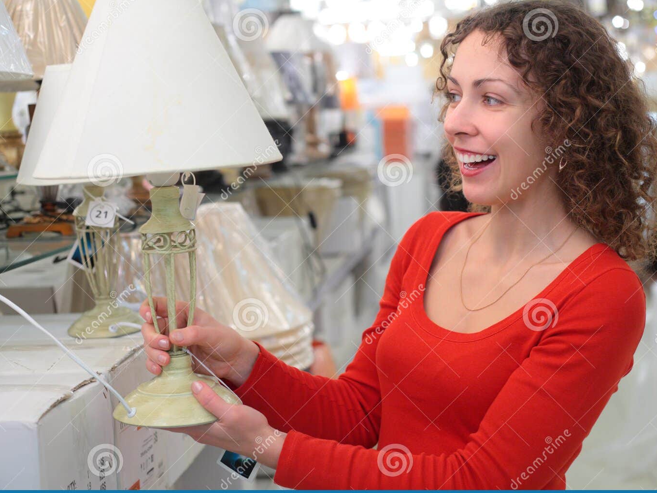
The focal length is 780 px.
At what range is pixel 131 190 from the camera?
2.22 meters

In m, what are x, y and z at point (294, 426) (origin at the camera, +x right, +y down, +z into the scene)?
(-0.06, 0.31, 1.32)

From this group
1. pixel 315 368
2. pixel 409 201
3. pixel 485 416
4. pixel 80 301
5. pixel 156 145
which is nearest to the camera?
pixel 156 145

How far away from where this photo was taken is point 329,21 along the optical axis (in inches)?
296

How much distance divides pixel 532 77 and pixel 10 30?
84cm

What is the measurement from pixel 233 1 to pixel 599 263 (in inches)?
84.0

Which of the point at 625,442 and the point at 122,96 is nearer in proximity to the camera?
the point at 122,96

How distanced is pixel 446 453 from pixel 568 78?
2.00 ft

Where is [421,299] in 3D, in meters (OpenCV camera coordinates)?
(0.15, 0.09, 1.30)

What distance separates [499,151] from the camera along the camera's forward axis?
46.1 inches

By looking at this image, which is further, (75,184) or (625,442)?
(625,442)

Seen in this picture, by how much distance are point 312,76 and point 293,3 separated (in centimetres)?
241

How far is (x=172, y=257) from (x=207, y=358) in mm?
240

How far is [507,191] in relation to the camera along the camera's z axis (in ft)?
3.93

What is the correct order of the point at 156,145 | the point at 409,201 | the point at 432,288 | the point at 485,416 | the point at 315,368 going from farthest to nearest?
the point at 409,201 > the point at 315,368 > the point at 432,288 > the point at 485,416 > the point at 156,145

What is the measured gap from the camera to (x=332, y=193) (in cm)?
373

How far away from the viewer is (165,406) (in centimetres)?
102

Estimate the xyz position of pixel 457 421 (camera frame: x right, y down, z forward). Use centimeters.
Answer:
(20, 27, 121)

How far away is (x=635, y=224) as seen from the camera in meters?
1.26

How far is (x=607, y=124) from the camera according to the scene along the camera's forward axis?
1225mm

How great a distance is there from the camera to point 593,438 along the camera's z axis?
3.02 meters

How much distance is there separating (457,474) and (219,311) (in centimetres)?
89

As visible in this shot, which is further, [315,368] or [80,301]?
[315,368]
